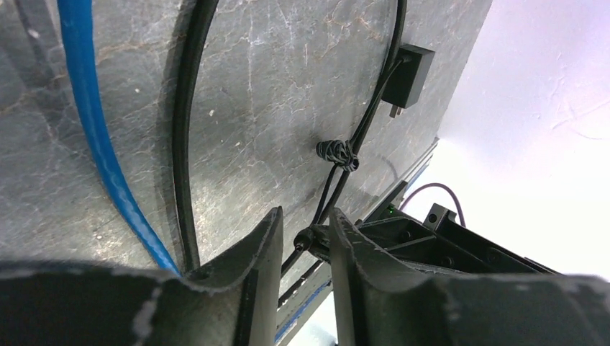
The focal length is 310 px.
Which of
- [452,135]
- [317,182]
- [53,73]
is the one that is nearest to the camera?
[53,73]

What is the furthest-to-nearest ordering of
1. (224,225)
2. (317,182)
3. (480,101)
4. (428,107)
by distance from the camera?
(480,101)
(428,107)
(317,182)
(224,225)

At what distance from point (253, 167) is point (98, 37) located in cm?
9.9

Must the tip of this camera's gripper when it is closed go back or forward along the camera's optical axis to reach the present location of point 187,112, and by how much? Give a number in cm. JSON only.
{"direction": "back", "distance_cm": 3.2}

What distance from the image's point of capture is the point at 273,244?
0.102 metres

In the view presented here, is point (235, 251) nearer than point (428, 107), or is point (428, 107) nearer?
point (235, 251)

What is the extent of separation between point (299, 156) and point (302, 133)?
18mm

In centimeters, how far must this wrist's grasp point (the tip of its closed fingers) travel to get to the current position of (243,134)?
5.0

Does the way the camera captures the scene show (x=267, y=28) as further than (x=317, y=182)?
No

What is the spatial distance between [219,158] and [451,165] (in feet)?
2.202

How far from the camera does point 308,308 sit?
40.7 cm

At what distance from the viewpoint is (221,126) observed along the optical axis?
0.461ft

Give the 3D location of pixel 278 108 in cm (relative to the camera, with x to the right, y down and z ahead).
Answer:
(-1.7, -3.6, 16.9)

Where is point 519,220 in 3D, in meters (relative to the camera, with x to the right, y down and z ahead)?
(0.453, 0.100, 0.670)

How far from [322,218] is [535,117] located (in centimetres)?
51.9

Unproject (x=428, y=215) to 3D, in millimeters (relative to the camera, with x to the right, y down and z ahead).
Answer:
(79, 27, 207)

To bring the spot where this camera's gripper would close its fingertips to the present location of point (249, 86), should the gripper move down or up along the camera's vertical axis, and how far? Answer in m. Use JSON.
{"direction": "up", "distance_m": 0.059}

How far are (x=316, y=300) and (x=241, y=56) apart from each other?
369 mm

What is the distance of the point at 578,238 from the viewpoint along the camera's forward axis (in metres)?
0.612

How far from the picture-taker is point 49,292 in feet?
0.105

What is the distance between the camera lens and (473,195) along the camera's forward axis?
0.710 metres

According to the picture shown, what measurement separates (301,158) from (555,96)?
0.563 metres

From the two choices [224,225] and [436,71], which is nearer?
[224,225]

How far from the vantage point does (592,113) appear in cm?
52.5

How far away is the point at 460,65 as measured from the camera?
0.541 meters

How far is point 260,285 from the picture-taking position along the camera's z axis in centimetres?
6.3

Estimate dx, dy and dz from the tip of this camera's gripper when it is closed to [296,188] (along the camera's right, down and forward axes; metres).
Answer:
(-0.008, -0.008, 0.082)
